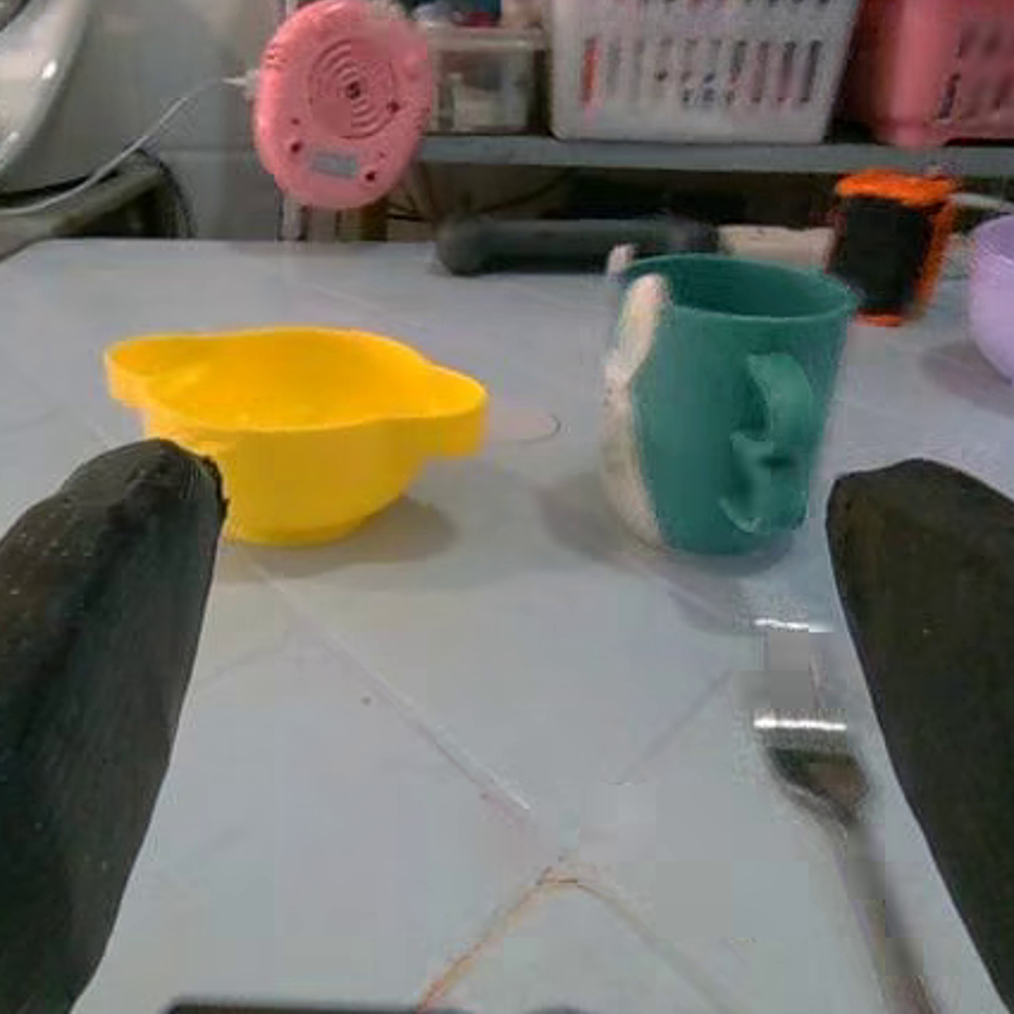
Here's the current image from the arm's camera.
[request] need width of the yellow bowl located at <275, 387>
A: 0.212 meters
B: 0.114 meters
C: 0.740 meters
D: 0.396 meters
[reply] B
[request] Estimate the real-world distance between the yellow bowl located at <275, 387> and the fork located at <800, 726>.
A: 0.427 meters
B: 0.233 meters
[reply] B
